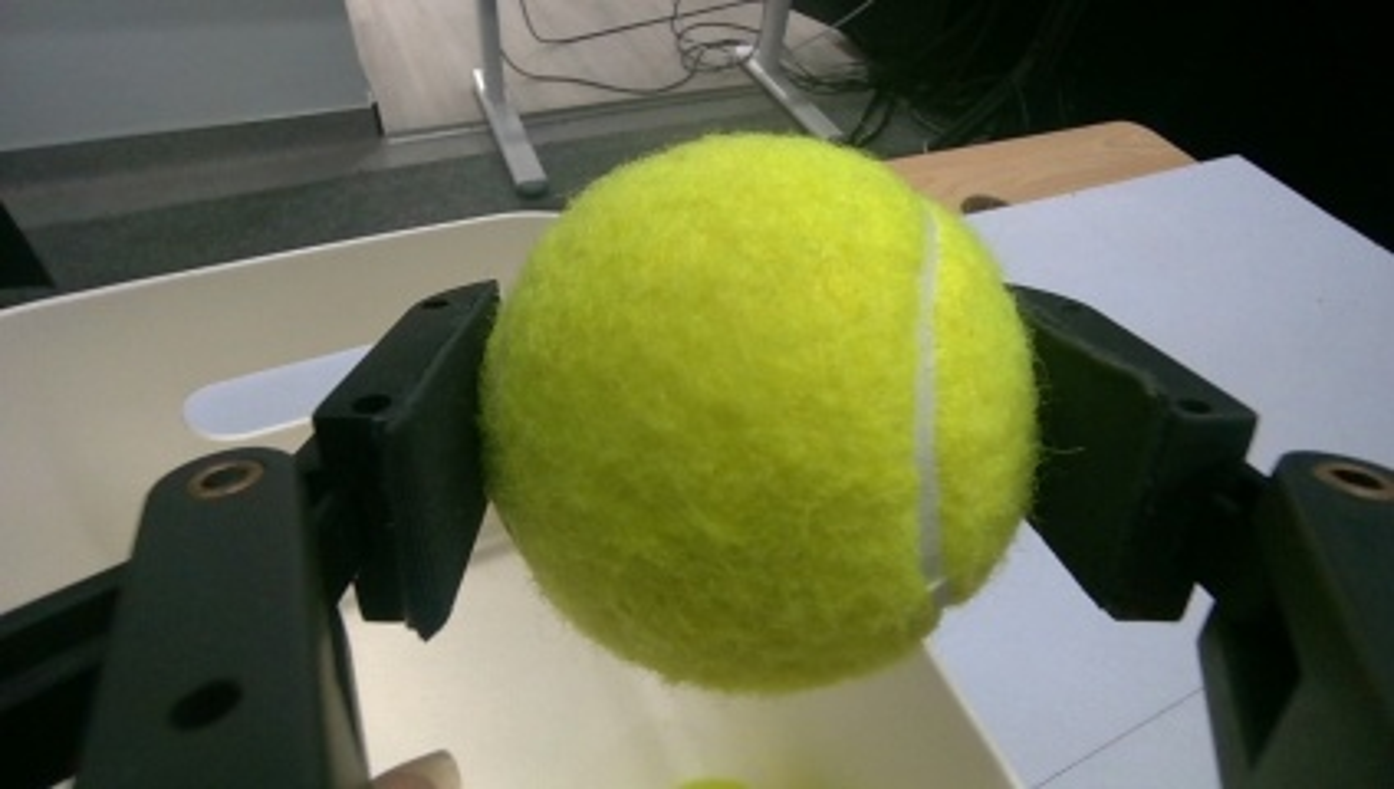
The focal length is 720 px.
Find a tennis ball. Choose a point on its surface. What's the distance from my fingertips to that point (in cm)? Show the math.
Where the fingertips would meet: pixel (728, 363), depth ≈ 10.8 cm
Tennis ball: pixel (757, 402), depth ≈ 7.1 cm
Ahead = object depth - fingertip depth = 7.1 - 10.8 = -3.7 cm
Right of the fingertips ≈ 0.1 cm
Down from the fingertips ≈ 0.5 cm
Straight-line distance = sqrt(ahead^2 + right^2 + down^2) = sqrt((-3.7)^2 + 0.1^2 + 0.5^2) = 3.7 cm
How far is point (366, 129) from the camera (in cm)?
163.5
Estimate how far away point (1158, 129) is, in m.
1.326
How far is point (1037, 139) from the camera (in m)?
0.626
